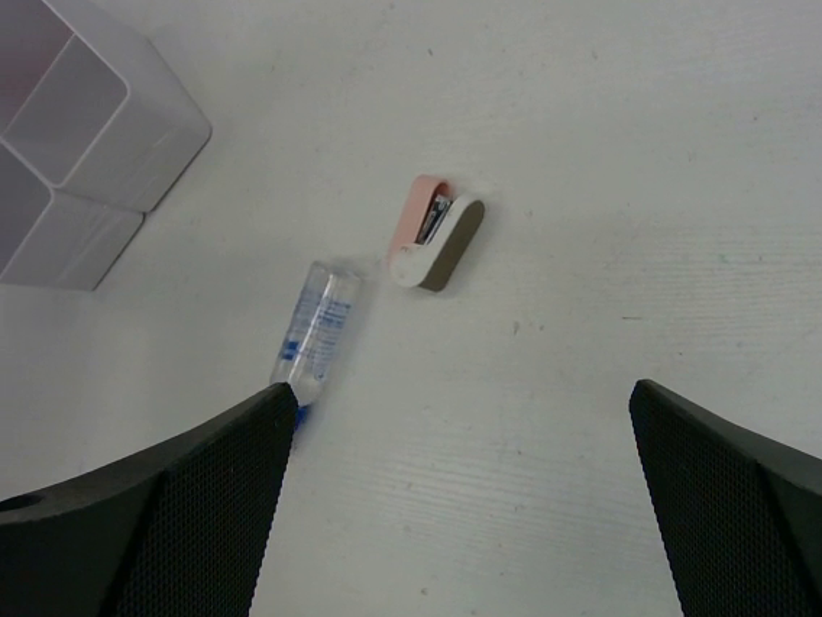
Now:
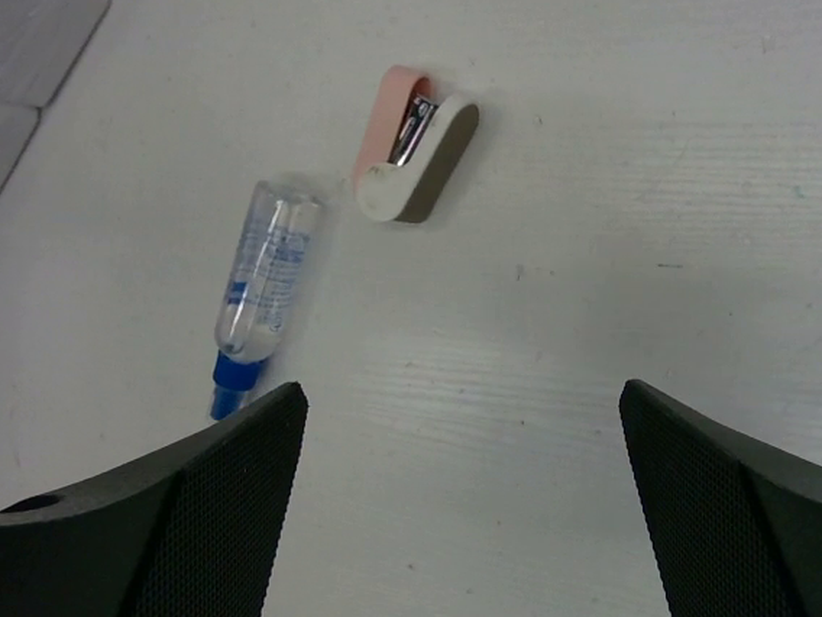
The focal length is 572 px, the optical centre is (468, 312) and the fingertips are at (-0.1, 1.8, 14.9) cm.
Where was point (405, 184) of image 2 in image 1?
[428, 258]
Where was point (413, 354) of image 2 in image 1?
[430, 398]
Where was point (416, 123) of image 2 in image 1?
[436, 215]
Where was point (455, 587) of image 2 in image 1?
[461, 609]
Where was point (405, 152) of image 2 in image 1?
[428, 236]
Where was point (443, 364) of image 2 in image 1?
[454, 405]
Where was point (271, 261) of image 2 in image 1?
[319, 323]
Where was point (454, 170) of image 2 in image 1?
[465, 249]
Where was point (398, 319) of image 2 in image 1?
[419, 369]
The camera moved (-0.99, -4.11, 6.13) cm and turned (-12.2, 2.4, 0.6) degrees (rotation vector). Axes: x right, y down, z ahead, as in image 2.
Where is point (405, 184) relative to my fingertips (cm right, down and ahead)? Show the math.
In image 1: (428, 258)
Lens distortion: small
Without the rotation = (428, 258) rotated by (12.2, -2.4, -0.6) degrees = (400, 131)
Disparity in y = 131 - 184 = -53 px
Pixels from centre = 131 - 312 = -181 px
Depth = (focal length × move down - pixels from centre × move ahead) / disparity = (572 × (-4.11) - (-181) × 6.13) / (-53) = (-2350.92 - (-1109.53)) / (-53) = -1241.39 / (-53) = 23.4 cm
Right of the camera = (x - centre x) × depth / focal length = (405 - 468) × 23.4 / 572 = -2.6 cm
Down from the camera = (y - centre y) × depth / focal length = (184 - 312) × 23.4 / 572 = -5.2 cm
Offset = (right, down, depth) - fingertips = (-2.6, -5.2, 23.4) - (-0.1, 1.8, 14.9) = (-2.5, -7.0, 8.5) cm
Between the fingers? no
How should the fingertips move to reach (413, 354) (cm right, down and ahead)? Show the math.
In image 1: (430, 398)
Lens distortion: small
Without the rotation = (430, 398) rotated by (12.2, -2.4, -0.6) degrees = (406, 276)
Disparity in y = 276 - 354 = -78 px
Pixels from centre = 276 - 312 = -36 px
Depth = (focal length × move down - pixels from centre × move ahead) / disparity = (572 × (-4.11) - (-36) × 6.13) / (-78) = (-2350.92 - (-220.68)) / (-78) = -2130.24 / (-78) = 27.3 cm
Right of the camera = (x - centre x) × depth / focal length = (413 - 468) × 27.3 / 572 = -2.6 cm
Down from the camera = (y - centre y) × depth / focal length = (354 - 312) × 27.3 / 572 = 2.0 cm
Offset = (right, down, depth) - fingertips = (-2.6, 2.0, 27.3) - (-0.1, 1.8, 14.9) = (-2.5, 0.2, 12.4) cm
Between the fingers? no
